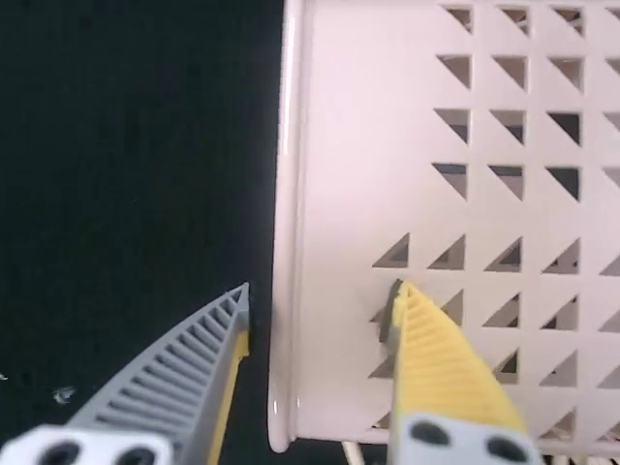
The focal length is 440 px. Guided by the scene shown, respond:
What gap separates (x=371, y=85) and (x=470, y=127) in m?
0.034

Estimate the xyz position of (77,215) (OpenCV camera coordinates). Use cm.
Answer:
(-7.8, -0.4, 15.5)

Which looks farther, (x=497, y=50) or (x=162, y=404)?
(x=497, y=50)

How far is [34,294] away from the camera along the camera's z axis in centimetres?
16.0

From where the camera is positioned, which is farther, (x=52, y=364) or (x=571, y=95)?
(x=52, y=364)

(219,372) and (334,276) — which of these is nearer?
(219,372)

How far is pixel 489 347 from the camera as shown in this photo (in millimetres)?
143

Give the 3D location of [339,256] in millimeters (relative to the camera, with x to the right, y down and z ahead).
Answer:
(13, 10, 145)

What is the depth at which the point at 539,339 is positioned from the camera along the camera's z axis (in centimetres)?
14.3

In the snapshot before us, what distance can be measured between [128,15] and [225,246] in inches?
3.26

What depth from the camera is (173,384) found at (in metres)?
0.090

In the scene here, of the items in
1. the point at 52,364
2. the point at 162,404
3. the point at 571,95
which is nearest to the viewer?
the point at 162,404

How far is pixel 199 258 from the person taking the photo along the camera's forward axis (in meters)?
0.156

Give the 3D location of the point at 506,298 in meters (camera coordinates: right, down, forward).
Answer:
(0.067, 0.023, 0.143)

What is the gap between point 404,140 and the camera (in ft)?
0.467

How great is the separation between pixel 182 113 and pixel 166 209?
0.109ft

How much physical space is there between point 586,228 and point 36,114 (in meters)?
0.185

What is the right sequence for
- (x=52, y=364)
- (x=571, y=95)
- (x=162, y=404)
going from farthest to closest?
(x=52, y=364), (x=571, y=95), (x=162, y=404)

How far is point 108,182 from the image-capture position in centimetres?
15.3

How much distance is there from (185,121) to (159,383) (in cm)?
9.1

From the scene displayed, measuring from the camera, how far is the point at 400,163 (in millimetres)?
143

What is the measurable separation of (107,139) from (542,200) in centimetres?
14.5

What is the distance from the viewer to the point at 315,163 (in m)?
0.145
